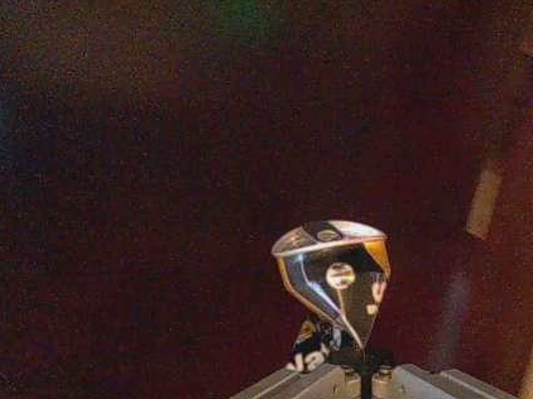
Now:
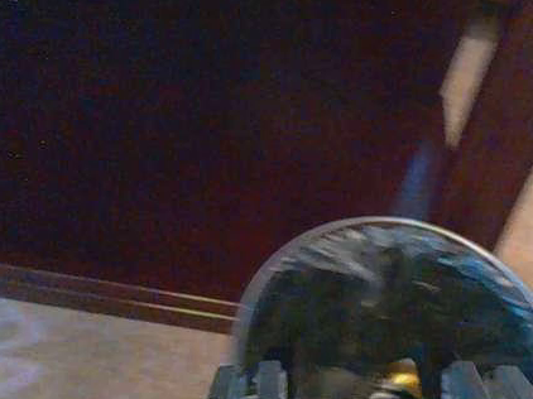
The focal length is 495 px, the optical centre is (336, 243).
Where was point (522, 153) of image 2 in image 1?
[528, 307]
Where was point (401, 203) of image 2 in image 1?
[429, 347]
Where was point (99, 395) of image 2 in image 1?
out of view
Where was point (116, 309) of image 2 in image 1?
out of view
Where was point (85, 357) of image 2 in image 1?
out of view
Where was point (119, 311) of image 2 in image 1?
out of view
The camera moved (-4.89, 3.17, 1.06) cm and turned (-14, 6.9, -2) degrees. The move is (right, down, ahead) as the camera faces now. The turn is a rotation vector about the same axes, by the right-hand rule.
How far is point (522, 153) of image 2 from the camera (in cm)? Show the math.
Same point in image 1: (528, 307)
Lens distortion: small
With the camera's turn undone = (528, 307) rotated by (14, -6.9, 2) degrees = (461, 191)
Parallax in x = 461 − 522 = -61 px
Pixels from centre = 461 − 336 = 125 px
Depth = (focal length × move right − pixels from centre × move ahead) ÷ parallax = (495 × (-4.89) − 125 × 1.06) ÷ (-61) = (-2420.55 − 132.5) ÷ (-61) = -2553.05 ÷ (-61) = 41.9 cm
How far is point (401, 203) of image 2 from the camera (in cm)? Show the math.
Same point in image 1: (429, 347)
Lens distortion: small
With the camera's turn undone = (429, 347) rotated by (14, -6.9, 2) degrees = (365, 226)
Parallax in x = 365 − 401 = -36 px
Pixels from centre = 365 − 336 = 29 px
Depth = (focal length × move right − pixels from centre × move ahead) ÷ parallax = (495 × (-4.89) − 29 × 1.06) ÷ (-36) = (-2420.55 − 30.74) ÷ (-36) = -2451.29 ÷ (-36) = 68.1 cm
